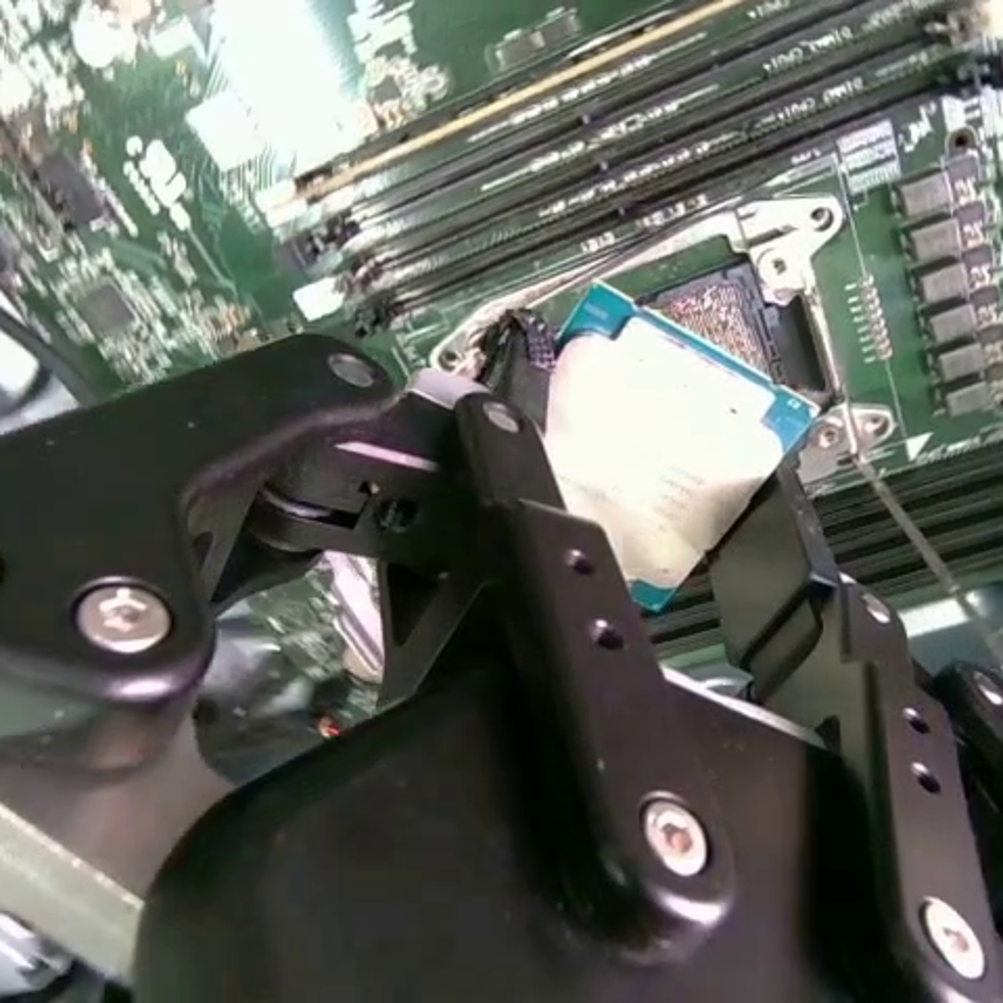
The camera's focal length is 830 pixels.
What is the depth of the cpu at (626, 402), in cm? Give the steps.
Actual span ≈ 4.8 cm
Endpoints: (559, 336), (741, 515)
Apparent span = sqrt((741 - 559)^2 + (515 - 336)^2) = 255 px
Distance from the camera = focal length * actual span / apparent span = 830 * 4.8 / 255 = 15.6 cm
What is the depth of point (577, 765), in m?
0.066
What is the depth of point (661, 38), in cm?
16.7
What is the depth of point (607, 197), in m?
0.184
